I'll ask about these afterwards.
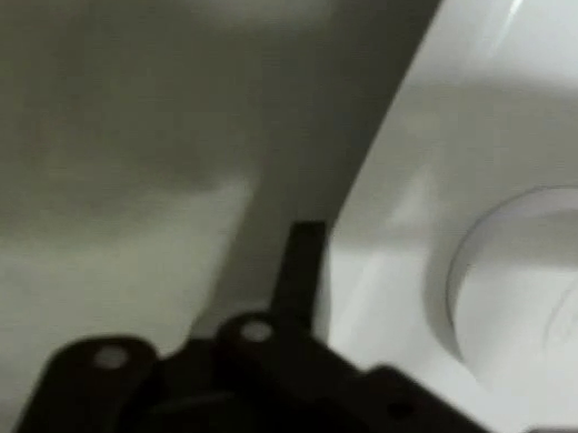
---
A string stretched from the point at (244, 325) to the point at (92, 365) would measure 2.0 centimetres.
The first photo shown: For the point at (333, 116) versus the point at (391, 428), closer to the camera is the point at (391, 428).
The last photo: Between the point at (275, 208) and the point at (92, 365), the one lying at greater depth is the point at (275, 208).
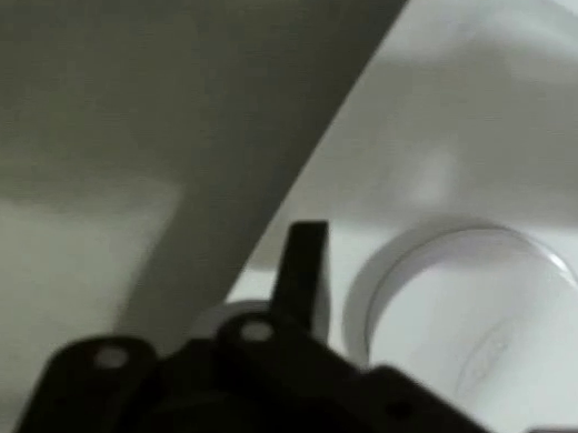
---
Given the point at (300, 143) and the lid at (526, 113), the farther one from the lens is the point at (300, 143).
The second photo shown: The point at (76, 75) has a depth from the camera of 19.4 centimetres.
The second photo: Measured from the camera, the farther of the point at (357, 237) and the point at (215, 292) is the point at (215, 292).
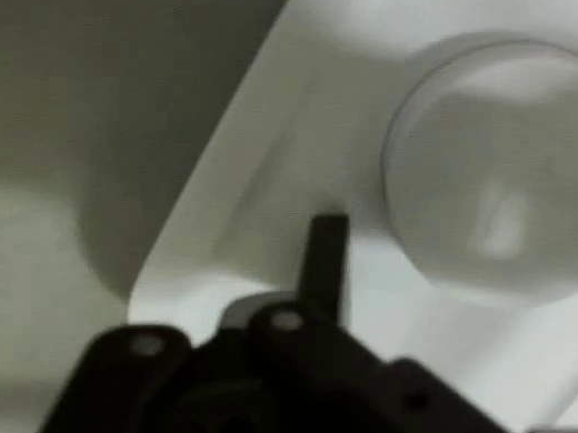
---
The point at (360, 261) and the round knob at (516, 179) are 4.2 centimetres apart.
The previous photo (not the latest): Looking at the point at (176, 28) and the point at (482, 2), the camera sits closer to the point at (482, 2).
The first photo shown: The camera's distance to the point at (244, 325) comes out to 11.7 centimetres.
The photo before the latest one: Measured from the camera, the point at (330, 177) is 17.4 centimetres away.
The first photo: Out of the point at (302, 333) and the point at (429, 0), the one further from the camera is the point at (429, 0).
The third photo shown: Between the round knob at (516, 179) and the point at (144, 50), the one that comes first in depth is the round knob at (516, 179).
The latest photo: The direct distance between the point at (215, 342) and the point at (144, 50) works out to 8.0 centimetres.
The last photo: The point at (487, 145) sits 14.4 centimetres from the camera.
